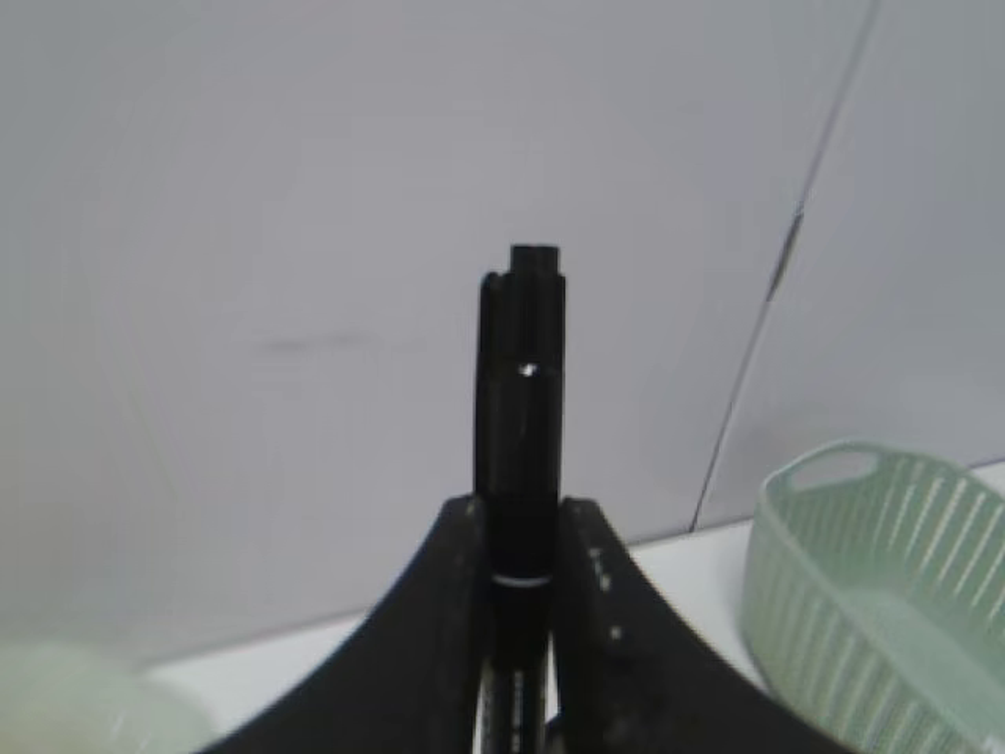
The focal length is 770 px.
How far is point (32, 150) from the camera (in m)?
0.261
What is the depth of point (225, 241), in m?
0.302
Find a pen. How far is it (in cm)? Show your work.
Position in the image: (522, 314)
Edge pixels: (482, 498), (556, 501)
Span in the image = sqrt((556 - 482)**2 + (501 - 498)**2) = 74 px
Real span ~ 1.1 cm
Depth = focal length * real span / span in the image = 770 * 1.1 / 74 = 11.4 cm
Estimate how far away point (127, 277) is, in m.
0.294
